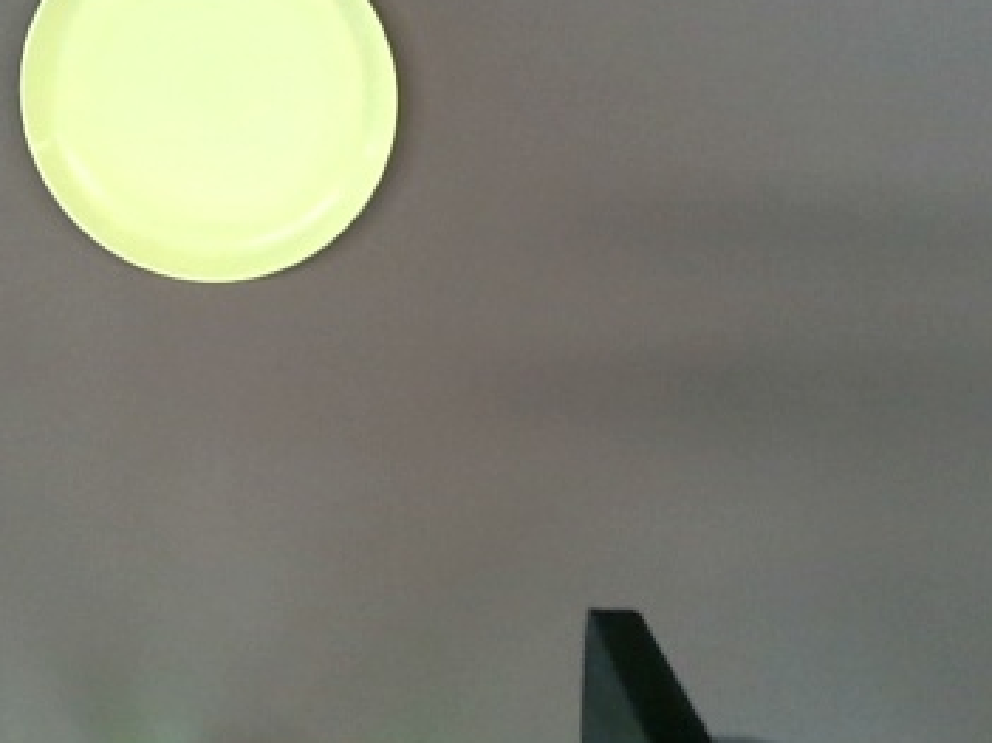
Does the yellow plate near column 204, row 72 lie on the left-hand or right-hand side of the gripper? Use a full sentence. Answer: To line up with the yellow plate near column 204, row 72, the gripper must shift left.
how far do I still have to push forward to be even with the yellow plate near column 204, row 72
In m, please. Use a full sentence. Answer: In the gripper's forward direction, the gap from the tips to the yellow plate near column 204, row 72 measures 0.397 meters.
